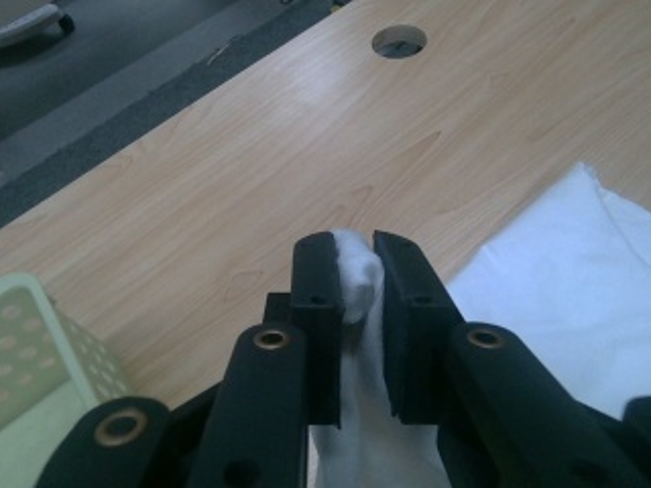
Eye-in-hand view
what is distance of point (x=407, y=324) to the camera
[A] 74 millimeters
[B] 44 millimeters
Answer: A
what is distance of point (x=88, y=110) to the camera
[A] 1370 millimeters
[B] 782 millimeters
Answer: A
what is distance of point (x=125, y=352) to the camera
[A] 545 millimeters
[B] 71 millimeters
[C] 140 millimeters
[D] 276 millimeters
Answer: D
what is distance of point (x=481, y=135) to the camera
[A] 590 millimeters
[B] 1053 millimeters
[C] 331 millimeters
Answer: C
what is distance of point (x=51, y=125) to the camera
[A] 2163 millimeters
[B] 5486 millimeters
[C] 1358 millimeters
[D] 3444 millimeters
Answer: C
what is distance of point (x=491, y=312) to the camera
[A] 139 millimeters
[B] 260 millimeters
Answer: B
